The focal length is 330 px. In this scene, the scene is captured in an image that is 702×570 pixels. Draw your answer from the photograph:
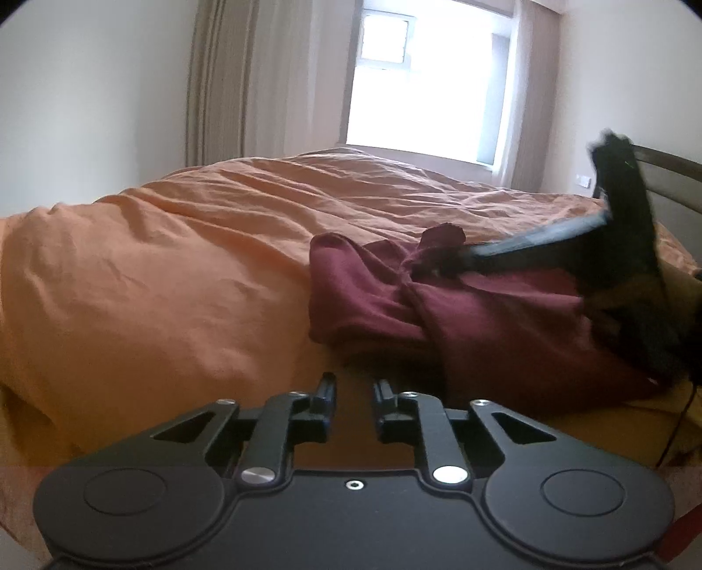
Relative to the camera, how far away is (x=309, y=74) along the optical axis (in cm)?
225.6

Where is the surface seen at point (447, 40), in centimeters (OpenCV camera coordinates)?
(94.0, -264.6, 249.1)

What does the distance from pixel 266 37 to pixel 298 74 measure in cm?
48.3

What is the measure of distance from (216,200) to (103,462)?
1.491 feet

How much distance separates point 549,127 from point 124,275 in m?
3.335

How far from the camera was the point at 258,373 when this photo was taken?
0.613 feet

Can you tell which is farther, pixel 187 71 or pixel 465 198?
pixel 187 71

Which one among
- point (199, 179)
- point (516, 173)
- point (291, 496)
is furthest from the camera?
point (516, 173)

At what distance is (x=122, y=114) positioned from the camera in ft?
4.675

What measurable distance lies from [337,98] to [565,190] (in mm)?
2106

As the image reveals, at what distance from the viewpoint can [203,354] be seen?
0.607ft

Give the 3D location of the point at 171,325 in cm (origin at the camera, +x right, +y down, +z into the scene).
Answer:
(-12.4, 1.7, 19.6)

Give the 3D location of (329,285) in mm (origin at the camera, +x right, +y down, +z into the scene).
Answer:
(-16, -8, 198)

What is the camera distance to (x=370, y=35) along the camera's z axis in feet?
8.267

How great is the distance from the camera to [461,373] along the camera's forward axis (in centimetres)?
15.9

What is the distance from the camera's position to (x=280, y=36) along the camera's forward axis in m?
2.044

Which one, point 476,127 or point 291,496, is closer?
point 291,496

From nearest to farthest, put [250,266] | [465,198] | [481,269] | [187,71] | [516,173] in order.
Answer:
[481,269] < [250,266] < [465,198] < [187,71] < [516,173]

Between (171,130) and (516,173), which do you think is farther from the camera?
(516,173)

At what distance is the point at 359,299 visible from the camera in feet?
0.626

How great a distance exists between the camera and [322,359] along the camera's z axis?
0.204 m

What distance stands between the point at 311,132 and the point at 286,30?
100.4 cm

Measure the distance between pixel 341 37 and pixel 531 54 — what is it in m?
1.718
